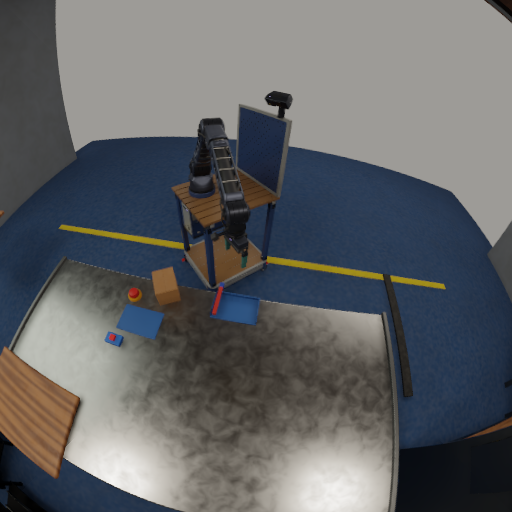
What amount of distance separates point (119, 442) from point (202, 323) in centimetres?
61.1

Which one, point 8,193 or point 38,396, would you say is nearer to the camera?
point 38,396

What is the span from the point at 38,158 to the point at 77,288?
4507mm

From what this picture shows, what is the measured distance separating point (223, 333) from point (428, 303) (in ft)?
7.89

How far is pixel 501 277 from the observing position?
2.48 meters

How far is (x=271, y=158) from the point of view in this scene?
154.2 centimetres

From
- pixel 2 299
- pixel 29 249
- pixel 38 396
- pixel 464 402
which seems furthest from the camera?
pixel 29 249

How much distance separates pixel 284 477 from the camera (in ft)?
1.78

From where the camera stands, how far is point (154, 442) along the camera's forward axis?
23.12 inches

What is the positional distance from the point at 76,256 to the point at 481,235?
696.2 centimetres

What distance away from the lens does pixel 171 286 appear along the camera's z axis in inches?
37.48

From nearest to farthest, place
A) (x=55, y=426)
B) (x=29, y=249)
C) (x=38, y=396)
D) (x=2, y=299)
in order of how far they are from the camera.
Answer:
(x=55, y=426) → (x=38, y=396) → (x=2, y=299) → (x=29, y=249)

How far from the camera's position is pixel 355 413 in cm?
71.0

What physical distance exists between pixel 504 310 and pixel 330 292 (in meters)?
3.07

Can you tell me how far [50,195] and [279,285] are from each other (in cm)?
429.8

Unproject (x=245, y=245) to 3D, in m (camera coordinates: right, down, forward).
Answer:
(-0.039, -0.039, 0.874)

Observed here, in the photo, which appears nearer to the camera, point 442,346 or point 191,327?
point 191,327

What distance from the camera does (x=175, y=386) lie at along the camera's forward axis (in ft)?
2.46

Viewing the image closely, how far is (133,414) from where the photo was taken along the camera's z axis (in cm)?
64.4

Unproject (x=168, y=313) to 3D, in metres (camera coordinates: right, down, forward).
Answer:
(-0.383, 0.252, 0.962)

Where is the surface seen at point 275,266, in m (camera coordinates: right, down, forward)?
(0.194, 0.104, 2.335)

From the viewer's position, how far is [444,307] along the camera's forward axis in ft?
6.84

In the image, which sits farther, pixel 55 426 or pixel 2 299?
pixel 2 299
